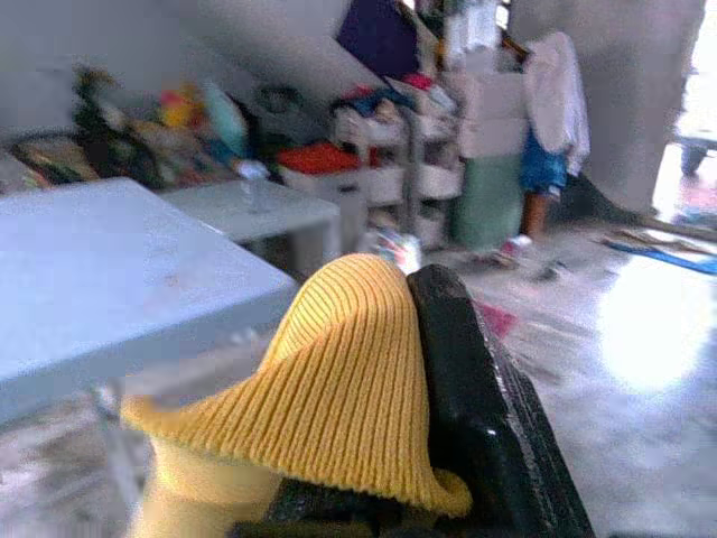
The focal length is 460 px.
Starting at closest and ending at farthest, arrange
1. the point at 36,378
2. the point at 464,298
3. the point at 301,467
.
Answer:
the point at 301,467 → the point at 464,298 → the point at 36,378

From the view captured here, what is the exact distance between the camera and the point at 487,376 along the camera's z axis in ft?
0.206

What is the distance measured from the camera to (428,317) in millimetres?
73

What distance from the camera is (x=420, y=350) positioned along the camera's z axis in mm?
69

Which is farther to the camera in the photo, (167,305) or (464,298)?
(167,305)

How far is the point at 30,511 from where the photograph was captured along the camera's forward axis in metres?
1.039

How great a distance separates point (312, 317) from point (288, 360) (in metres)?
0.013

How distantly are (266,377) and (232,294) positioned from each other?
1.634 feet

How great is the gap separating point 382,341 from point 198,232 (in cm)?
75.0

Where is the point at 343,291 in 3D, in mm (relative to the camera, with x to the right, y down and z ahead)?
(-3, 4, 75)

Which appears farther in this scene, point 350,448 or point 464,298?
point 464,298

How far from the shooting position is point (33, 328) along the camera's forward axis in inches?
18.57

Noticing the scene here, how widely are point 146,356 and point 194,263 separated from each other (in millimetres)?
184

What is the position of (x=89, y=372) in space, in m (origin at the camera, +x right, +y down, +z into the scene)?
(-0.259, 0.103, 0.435)

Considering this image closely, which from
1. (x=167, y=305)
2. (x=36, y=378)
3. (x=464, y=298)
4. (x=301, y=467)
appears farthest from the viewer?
(x=167, y=305)

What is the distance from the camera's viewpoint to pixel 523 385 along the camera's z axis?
7.0 centimetres

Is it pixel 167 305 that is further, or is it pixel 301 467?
pixel 167 305

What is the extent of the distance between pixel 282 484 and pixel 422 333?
0.097 feet

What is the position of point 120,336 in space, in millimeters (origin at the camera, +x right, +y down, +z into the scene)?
(-239, 72, 453)

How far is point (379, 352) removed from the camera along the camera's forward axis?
65 mm

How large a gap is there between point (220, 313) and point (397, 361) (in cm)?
47.3

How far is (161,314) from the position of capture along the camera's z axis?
0.496 metres

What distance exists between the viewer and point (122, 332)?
462 mm
